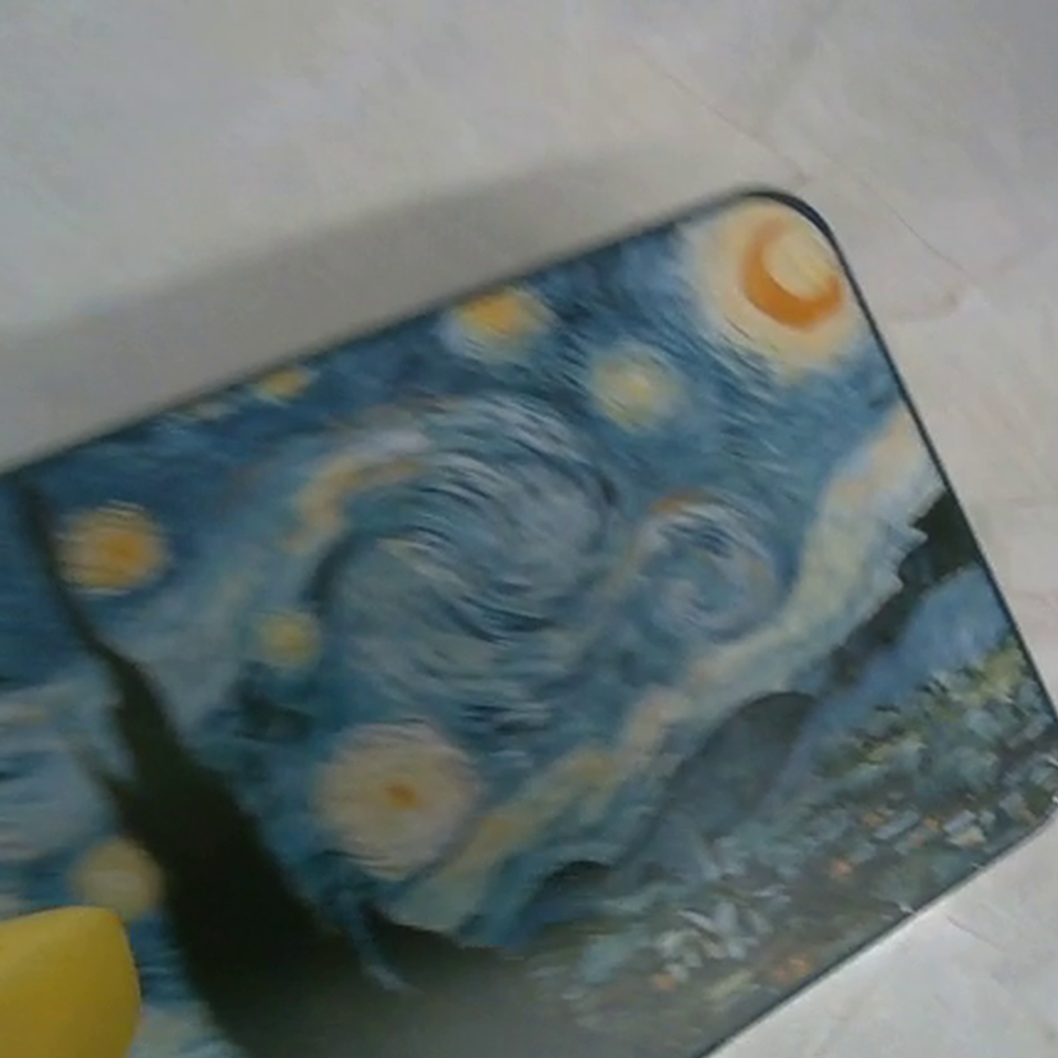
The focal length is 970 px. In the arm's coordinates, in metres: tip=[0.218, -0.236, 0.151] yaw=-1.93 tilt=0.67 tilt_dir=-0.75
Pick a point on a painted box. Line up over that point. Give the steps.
Painted box: pixel (527, 714)
Spot straight below the gripper: (503, 878)
Error right in the picture: about 0.004 m
Error up in the picture: about 0.025 m
Picture right, in the arm's axes = (cos(yaw), sin(yaw)) = (cos(-1.93), sin(-1.93)) = (-0.352, -0.936)
Picture up, in the arm's axes = (-sin(yaw), cos(yaw)) = (0.936, -0.352)
Move = error right * picture right + error up * picture up = 0.004 * (-0.352, -0.936) + 0.025 * (0.936, -0.352) = (0.022, -0.013) m
New position = tip + move = (0.218, -0.236) + (0.022, -0.013) = (0.240, -0.249) m
Distance to move = sqrt(0.022^2 + (-0.013)^2) = 0.026 m
Lined up to begin with (within 0.02 m)? 0.026 >= 0.02, so no
